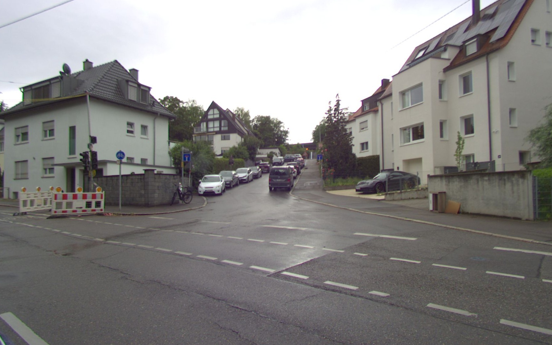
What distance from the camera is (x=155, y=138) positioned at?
96.8 feet

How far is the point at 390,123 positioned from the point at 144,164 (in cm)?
2314

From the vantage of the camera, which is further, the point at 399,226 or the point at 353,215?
the point at 353,215

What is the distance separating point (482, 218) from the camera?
36.3 ft

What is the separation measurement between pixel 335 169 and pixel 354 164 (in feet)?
6.48

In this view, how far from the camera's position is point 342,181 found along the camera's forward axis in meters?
28.6

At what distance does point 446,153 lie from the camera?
1010 inches

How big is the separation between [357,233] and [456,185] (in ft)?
21.5

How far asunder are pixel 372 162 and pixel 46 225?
29611 millimetres

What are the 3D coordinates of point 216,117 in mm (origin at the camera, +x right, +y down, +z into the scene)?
(-12615, -11281, 69340)

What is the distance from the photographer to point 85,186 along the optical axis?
20001 mm

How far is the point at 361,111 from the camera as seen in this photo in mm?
50114

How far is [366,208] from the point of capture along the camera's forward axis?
15487mm

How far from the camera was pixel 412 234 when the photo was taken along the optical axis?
8.22 metres

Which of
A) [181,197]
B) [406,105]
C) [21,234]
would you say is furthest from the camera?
[406,105]

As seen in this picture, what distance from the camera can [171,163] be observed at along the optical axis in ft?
102

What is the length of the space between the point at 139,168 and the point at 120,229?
14091 millimetres

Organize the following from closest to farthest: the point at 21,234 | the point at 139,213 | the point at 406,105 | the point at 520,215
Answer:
the point at 21,234 → the point at 520,215 → the point at 139,213 → the point at 406,105

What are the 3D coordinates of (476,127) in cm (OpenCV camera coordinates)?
(1389, -305, 2362)

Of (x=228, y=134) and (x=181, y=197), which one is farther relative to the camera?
(x=228, y=134)

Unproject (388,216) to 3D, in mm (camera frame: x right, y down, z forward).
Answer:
(4004, 1540, 11934)

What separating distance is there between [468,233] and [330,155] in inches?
915

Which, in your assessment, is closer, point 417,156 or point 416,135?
point 417,156
